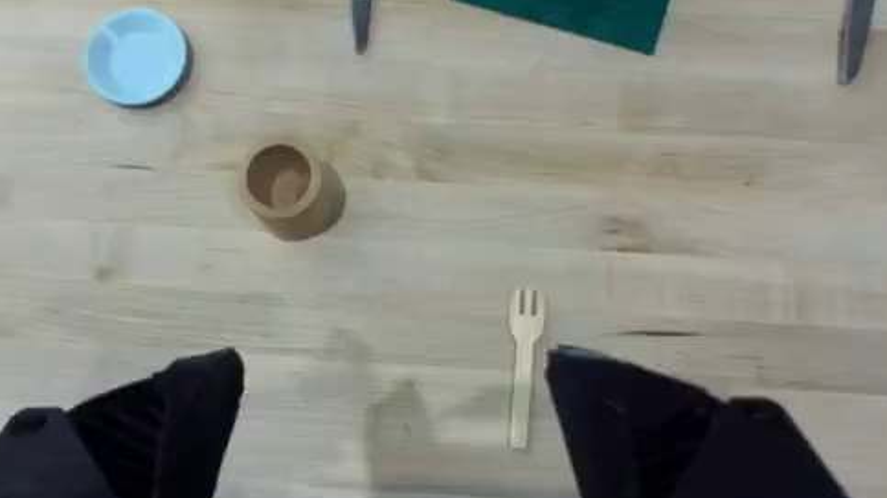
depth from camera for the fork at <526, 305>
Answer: 48.0 centimeters
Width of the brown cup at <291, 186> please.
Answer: 7.3 centimeters
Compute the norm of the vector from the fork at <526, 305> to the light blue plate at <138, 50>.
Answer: 35.6 centimeters
